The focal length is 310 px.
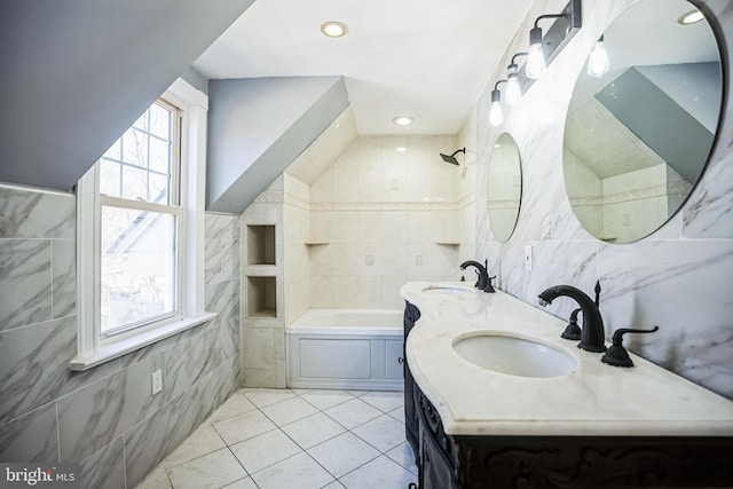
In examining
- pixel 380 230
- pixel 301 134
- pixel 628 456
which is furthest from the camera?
pixel 380 230

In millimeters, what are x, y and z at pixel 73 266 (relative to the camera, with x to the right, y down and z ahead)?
(-1274, 95, 1352)

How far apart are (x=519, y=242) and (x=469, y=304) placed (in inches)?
19.1

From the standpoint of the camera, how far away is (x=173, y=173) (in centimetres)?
211

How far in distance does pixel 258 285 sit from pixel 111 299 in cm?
136

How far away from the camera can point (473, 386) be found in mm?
690

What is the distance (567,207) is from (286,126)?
1863 millimetres

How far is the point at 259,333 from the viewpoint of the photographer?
272 cm

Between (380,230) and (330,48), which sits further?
(380,230)

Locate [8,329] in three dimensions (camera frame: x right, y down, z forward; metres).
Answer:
(-1.29, 0.31, 1.12)

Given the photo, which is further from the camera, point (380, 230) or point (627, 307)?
point (380, 230)

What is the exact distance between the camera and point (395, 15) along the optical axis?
1629mm

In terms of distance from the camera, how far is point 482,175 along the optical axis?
2453mm

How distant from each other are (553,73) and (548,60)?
82 mm

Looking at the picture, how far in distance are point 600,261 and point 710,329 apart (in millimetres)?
388

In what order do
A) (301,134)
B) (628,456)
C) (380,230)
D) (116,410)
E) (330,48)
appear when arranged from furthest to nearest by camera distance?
(380,230) → (301,134) → (330,48) → (116,410) → (628,456)

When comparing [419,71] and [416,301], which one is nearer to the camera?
[416,301]

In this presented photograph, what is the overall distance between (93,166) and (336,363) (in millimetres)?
2138

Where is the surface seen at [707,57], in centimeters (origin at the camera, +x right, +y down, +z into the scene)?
(77, -42, 71)

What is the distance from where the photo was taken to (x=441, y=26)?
1.72 metres

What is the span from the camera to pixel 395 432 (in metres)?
2.08

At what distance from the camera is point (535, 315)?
1335 mm

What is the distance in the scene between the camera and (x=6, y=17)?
0.85 meters
